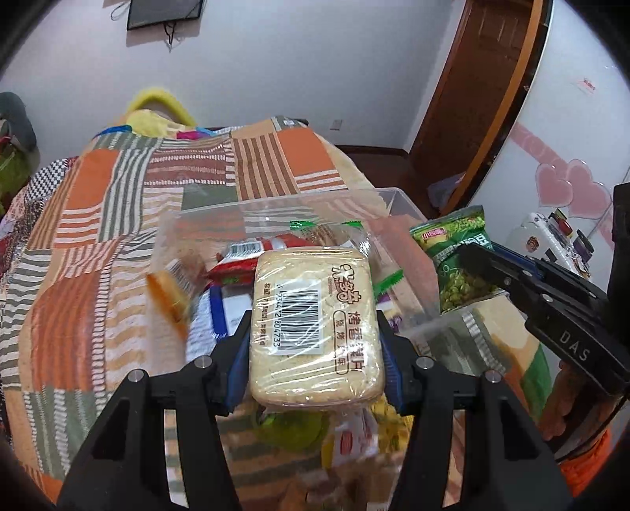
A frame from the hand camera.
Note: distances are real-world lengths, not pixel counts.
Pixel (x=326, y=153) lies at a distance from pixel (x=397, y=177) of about 138 centimeters.
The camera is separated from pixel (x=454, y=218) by 14 centimeters.
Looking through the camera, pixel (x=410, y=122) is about 181 centimeters away.
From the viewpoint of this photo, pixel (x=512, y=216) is 85 centimeters away.
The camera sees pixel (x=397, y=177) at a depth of 172 centimeters.
